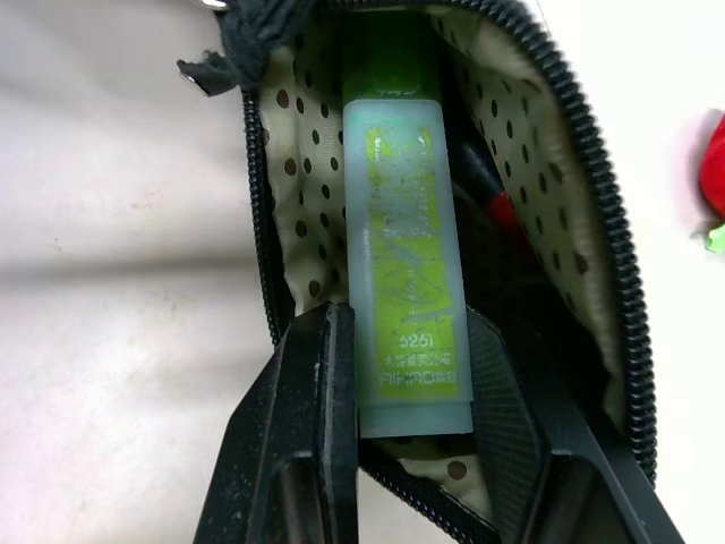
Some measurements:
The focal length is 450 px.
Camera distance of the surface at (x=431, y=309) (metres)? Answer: ~0.087 metres
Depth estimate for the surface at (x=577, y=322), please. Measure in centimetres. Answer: ~8.2 centimetres
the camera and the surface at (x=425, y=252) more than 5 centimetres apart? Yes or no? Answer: yes
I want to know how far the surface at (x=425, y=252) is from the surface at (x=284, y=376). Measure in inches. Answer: ~1.5 inches
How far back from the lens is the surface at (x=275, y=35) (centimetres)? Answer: ~6.4 centimetres
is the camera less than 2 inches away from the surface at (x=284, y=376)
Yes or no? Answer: no
